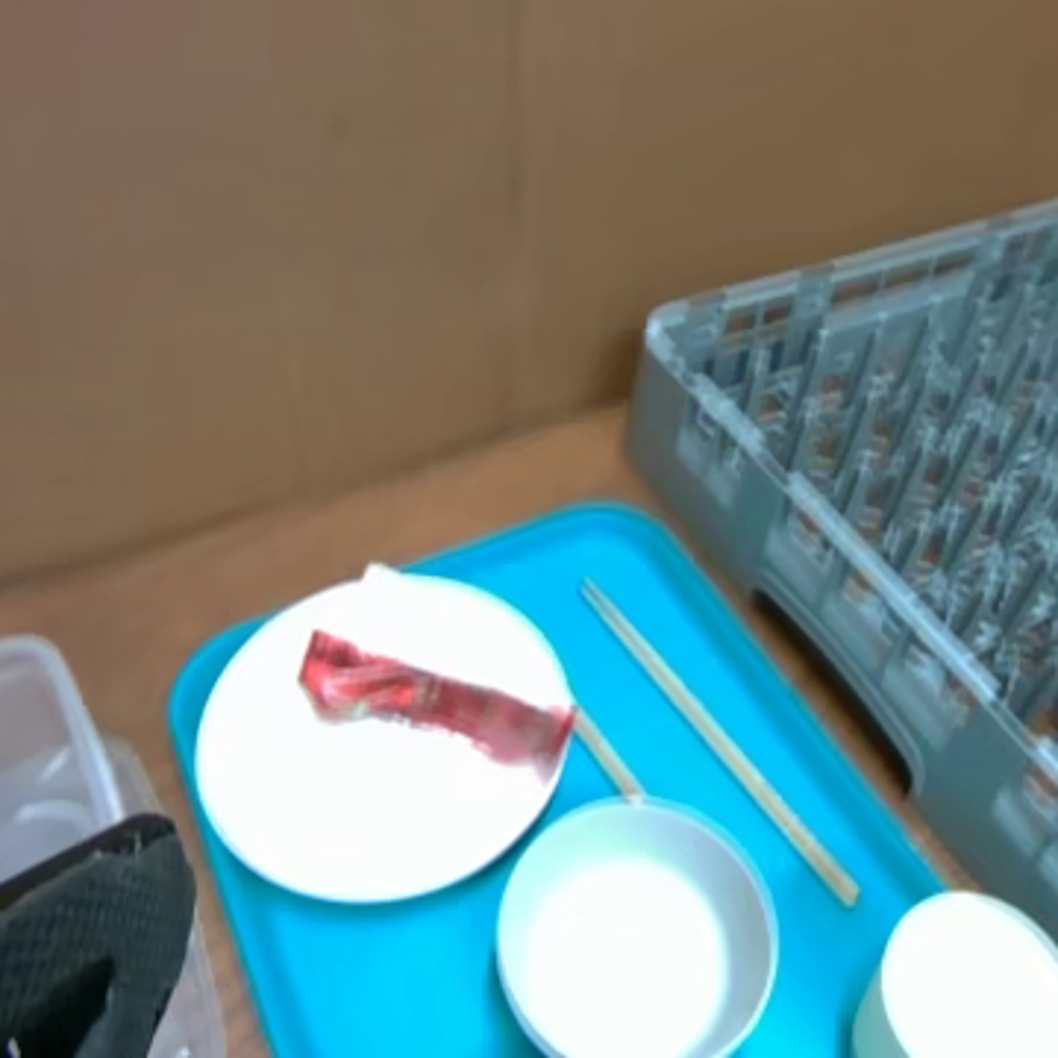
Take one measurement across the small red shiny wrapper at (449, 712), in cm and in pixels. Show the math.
Physical size ≈ 13.0 cm
Endpoints: (304, 669), (560, 746)
Size in pixels = √((560 - 304)² + (746 - 669)²) = 267 px
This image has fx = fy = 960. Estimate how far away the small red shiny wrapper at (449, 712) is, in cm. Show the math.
Depth = focal length · physical size / size in pixels = 960 · 13.0 / 267 = 46.7 cm
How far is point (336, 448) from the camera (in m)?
0.614
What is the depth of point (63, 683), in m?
0.398
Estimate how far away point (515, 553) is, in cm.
60.0
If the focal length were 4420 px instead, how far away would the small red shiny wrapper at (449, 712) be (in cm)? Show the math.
Depth = focal length · physical size / size in pixels = 4420 · 13.0 / 267 = 215.2 cm
